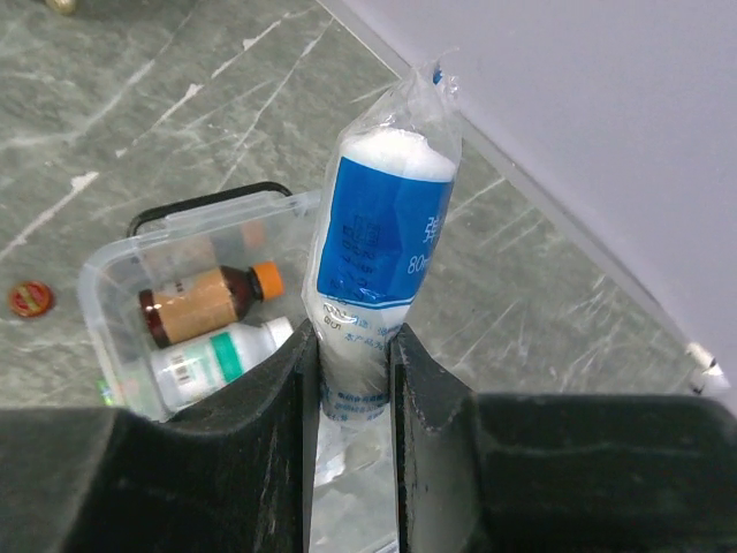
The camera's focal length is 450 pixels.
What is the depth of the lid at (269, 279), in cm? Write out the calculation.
True span ≈ 2.8 cm
Edges: (263, 263), (276, 297)
Span in pixels = √((276 − 263)² + (297 − 263)²) = 36 px
Distance from the camera = focal length × true span / span in pixels = 450 × 2.8 / 36 = 35.0 cm
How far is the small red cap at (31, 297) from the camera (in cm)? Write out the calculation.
True span ≈ 2.6 cm
Edges: (31, 281), (31, 317)
Span in pixels = 317 − 281 = 36 px
Distance from the camera = focal length × true span / span in pixels = 450 × 2.6 / 36 = 32.5 cm
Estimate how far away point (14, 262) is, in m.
0.327
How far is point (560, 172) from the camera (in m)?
0.483
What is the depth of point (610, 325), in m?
0.502
